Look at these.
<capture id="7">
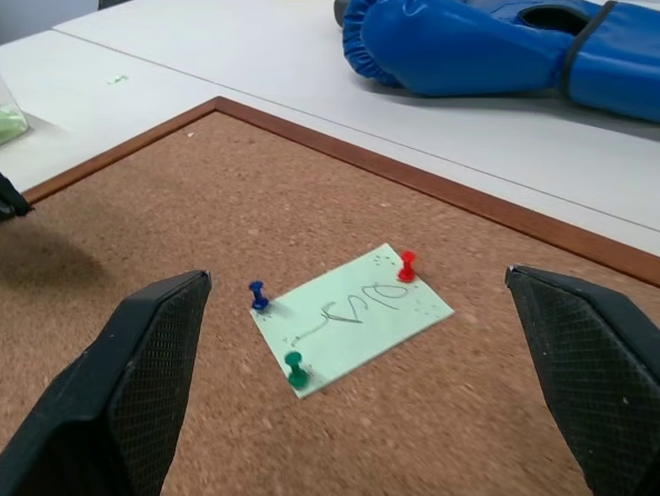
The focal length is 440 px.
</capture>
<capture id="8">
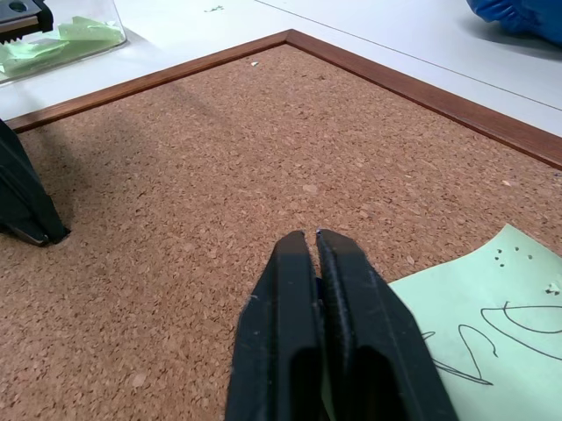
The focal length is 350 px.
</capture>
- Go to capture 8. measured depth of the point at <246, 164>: 15.5 centimetres
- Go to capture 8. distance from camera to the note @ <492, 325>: 9.3 centimetres
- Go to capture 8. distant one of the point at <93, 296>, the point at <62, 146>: The point at <62, 146>
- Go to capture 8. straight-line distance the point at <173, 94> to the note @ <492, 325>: 20.3 centimetres
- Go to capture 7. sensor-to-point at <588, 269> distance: 20.8 centimetres
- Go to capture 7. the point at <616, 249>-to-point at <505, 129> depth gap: 10.7 centimetres
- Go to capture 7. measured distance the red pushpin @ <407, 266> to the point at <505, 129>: 18.0 centimetres
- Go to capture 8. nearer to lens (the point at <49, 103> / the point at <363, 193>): The point at <363, 193>
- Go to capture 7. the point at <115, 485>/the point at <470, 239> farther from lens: The point at <470, 239>
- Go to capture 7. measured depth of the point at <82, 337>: 19.6 centimetres
